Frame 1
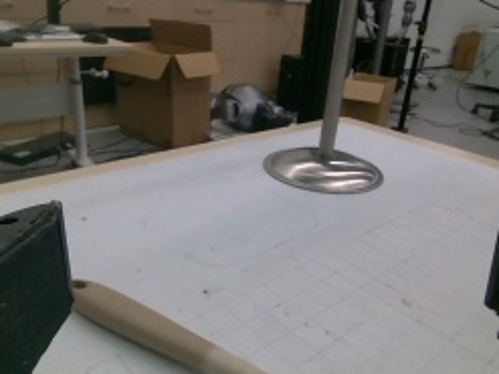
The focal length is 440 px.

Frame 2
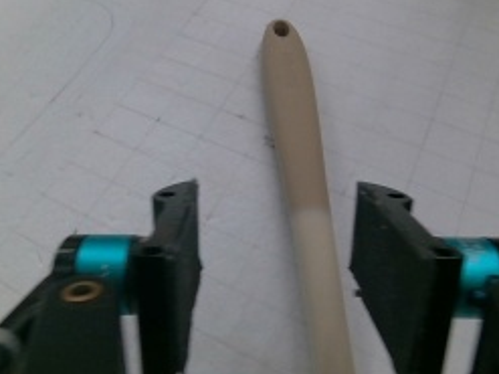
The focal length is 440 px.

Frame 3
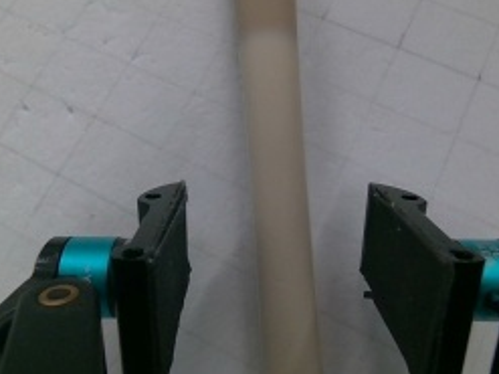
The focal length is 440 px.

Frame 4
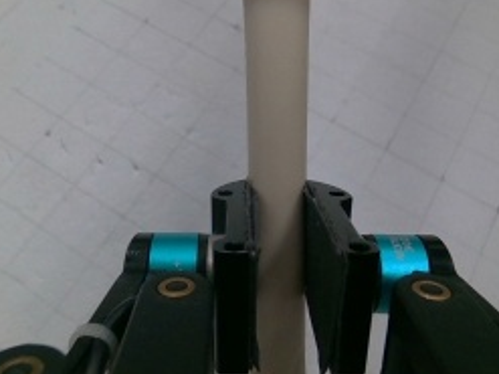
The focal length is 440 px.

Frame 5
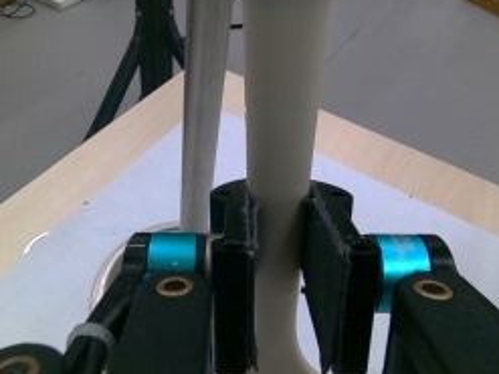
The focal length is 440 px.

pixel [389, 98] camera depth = 174 cm
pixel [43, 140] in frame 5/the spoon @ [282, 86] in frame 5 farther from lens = pixel [43, 140] in frame 5
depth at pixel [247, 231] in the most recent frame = 8 cm
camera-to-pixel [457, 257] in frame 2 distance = 7 cm
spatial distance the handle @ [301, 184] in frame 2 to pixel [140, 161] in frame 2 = 7 cm
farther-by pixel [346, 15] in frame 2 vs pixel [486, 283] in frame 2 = 18 cm
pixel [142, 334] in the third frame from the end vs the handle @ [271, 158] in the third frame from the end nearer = pixel [142, 334] in the third frame from the end
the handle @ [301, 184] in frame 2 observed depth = 18 cm
